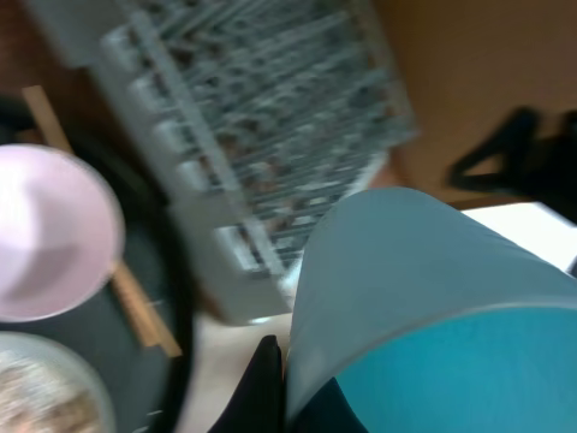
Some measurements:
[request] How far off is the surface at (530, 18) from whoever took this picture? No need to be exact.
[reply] 56 cm.
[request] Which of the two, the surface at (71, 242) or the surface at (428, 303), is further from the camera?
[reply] The surface at (71, 242).
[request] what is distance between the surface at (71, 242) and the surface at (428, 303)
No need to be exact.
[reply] 31 cm.
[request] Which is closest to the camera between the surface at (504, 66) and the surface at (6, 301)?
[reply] The surface at (6, 301).
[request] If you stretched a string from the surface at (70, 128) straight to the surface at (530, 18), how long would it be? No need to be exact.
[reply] 62 cm.
